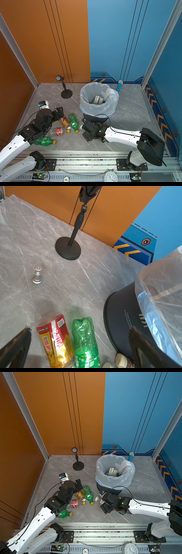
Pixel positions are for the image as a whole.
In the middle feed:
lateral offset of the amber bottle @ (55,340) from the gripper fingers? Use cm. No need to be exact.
left by 5

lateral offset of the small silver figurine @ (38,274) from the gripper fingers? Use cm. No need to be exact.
left by 12

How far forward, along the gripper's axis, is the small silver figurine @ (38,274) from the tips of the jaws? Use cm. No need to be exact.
20

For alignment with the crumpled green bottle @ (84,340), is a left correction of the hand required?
No

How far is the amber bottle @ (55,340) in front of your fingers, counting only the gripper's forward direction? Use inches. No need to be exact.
3

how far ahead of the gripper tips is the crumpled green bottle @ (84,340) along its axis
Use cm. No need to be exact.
9

